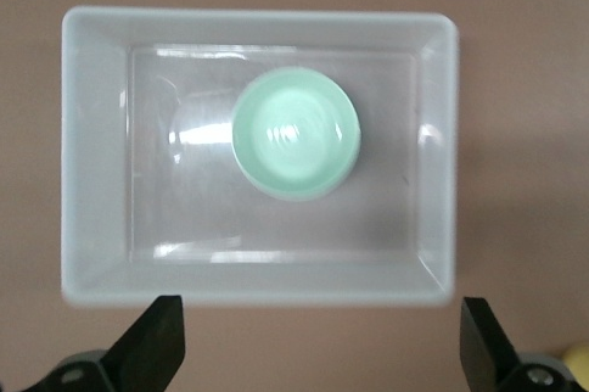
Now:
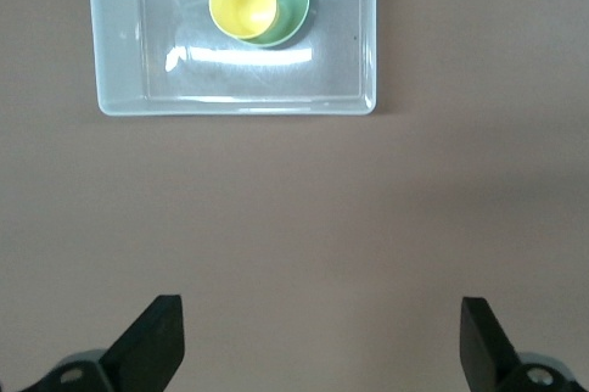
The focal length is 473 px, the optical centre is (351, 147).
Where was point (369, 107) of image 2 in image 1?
[439, 286]
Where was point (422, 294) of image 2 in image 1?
out of view
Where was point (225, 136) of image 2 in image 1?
[233, 307]
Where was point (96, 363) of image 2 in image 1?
on the gripper
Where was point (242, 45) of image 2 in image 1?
[261, 188]
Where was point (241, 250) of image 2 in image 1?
out of view
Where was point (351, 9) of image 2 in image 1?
[402, 145]
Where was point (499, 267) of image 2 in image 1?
out of view
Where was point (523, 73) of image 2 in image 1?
out of view
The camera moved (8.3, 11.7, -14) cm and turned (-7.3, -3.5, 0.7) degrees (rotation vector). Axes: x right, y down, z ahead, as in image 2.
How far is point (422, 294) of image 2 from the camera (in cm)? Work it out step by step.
In image 1: out of view, so can't triangulate
Depth by eye ≈ 67.4 cm
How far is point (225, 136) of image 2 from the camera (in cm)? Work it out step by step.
In image 1: (233, 307)
Lens distortion: small
With the camera's turn undone = (233, 307) rotated by (7.3, 3.5, -0.7) degrees = (268, 242)
Parallax in y = 242 - 136 = 106 px
Pixels from centre = 242 - 147 = 95 px
Depth = (focal length · move down - pixels from centre · move ahead) / parallax = (473 · 11.7 - 95 · (-14)) / 106 = (5534.1 - (-1330)) / 106 = 6864.1 / 106 = 64.8 cm
